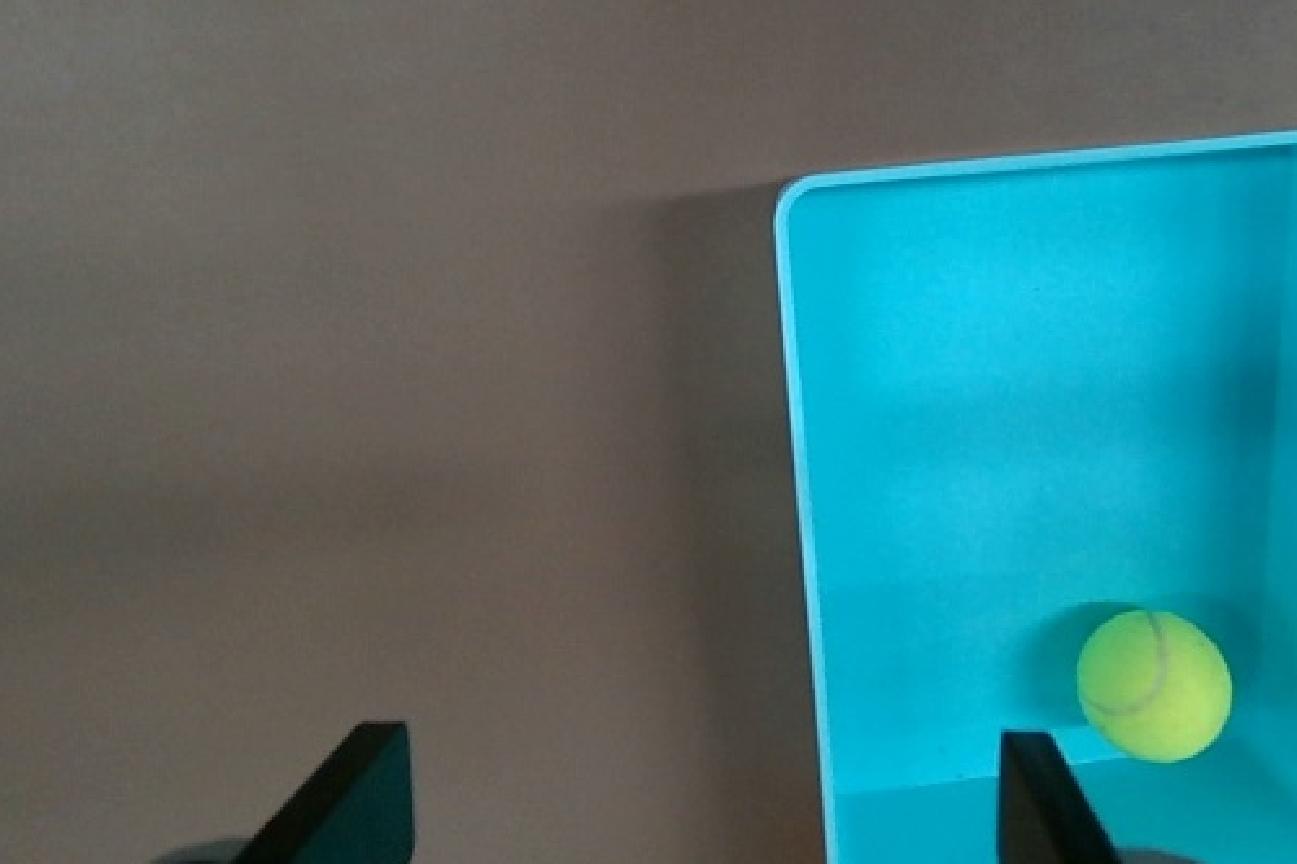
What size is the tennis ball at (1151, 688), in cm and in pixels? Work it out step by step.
Real size ≈ 6.1 cm
Opposite edges: (1104, 736), (1203, 637)
Apparent size = √((1203 - 1104)² + (736 - 637)²) = 140 px
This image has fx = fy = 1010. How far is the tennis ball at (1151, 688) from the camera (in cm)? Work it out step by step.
Distance = focal length × real size / apparent size = 1010 × 6.1 / 140 = 44.0 cm
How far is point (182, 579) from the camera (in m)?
0.43
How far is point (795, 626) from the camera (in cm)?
46.4
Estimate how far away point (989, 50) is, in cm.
40.3
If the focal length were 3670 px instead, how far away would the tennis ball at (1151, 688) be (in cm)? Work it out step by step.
Distance = focal length × real size / apparent size = 3670 × 6.1 / 140 = 159.9 cm
